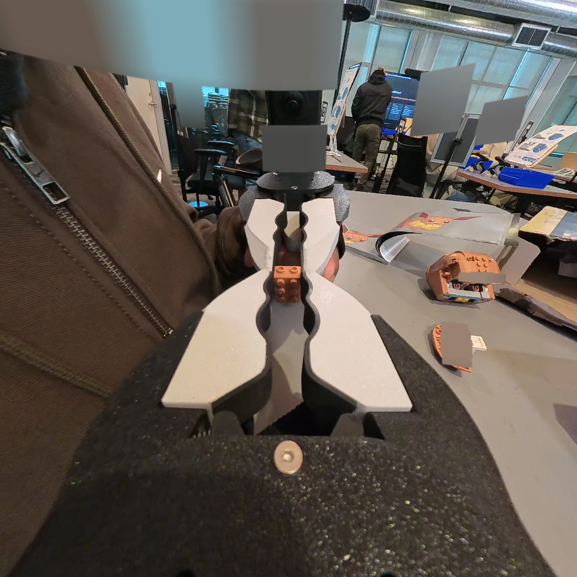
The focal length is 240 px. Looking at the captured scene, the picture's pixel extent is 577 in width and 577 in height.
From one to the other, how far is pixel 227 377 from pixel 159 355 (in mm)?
24

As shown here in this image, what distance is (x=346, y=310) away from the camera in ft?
0.320

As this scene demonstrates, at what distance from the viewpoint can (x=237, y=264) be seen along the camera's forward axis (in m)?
0.306

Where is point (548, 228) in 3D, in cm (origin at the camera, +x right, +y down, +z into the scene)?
(39.4, -9.1, 36.7)

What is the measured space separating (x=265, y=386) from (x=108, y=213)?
0.500 ft

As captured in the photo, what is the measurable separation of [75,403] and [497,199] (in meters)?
5.364

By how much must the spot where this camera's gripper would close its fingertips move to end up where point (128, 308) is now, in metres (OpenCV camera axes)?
(-0.097, 0.021, 0.002)

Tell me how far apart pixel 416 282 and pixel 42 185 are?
38.5cm

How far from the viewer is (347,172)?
1.916 meters

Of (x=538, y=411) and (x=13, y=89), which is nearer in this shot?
(x=13, y=89)

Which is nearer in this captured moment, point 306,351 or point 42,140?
point 306,351

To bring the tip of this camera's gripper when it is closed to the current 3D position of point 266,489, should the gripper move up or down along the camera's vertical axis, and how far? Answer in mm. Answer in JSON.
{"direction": "down", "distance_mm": 46}

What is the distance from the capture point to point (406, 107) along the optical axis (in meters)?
4.809

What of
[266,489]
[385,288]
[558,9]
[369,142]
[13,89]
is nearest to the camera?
[266,489]

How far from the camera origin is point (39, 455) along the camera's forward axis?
95mm

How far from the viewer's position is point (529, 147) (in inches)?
87.78

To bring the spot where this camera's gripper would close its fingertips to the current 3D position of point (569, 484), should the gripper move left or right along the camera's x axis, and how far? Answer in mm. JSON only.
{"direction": "right", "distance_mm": 186}

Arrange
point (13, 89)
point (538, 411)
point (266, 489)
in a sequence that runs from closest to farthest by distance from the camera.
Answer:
1. point (266, 489)
2. point (13, 89)
3. point (538, 411)

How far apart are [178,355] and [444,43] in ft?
25.505

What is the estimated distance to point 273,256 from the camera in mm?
152

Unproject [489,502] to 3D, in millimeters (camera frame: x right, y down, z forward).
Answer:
(40, 42, 48)

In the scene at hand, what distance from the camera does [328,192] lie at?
0.213 meters

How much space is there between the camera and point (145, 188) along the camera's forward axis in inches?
7.28

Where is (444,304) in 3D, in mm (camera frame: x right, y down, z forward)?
(200, 21, 312)

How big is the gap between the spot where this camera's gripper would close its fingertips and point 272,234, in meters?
0.038

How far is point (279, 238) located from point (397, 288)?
0.735 feet

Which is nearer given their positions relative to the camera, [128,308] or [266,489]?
[266,489]
